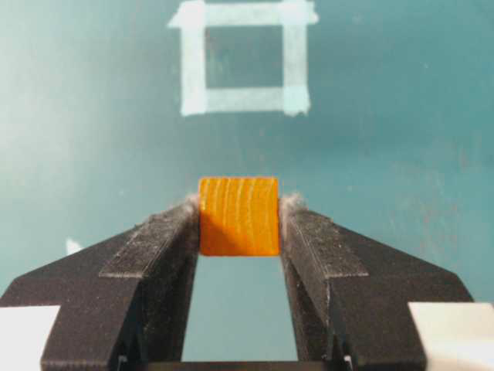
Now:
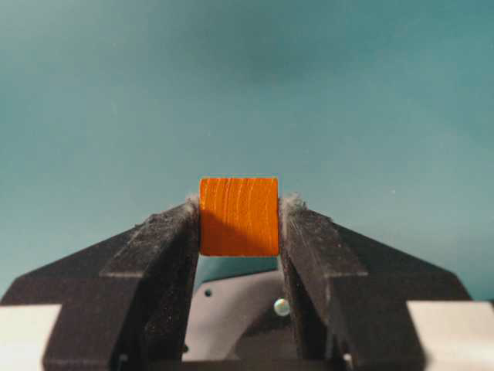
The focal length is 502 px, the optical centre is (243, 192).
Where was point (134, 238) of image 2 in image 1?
on the gripper
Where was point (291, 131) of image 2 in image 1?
out of view
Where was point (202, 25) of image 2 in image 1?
out of view
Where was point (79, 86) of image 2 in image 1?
out of view
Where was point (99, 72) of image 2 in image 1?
out of view
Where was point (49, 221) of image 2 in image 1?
out of view
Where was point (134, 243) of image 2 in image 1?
on the gripper
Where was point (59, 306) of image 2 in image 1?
on the gripper
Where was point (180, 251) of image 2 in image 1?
on the gripper
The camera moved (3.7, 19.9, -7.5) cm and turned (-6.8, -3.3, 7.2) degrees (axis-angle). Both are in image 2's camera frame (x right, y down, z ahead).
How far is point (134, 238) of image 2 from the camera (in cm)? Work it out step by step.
In image 1: it moves with the camera, so can't triangulate
Depth by eye ≈ 11.0 cm
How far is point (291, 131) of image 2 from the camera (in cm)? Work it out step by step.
In image 1: out of view, so can't triangulate
Depth by eye ≈ 33.1 cm
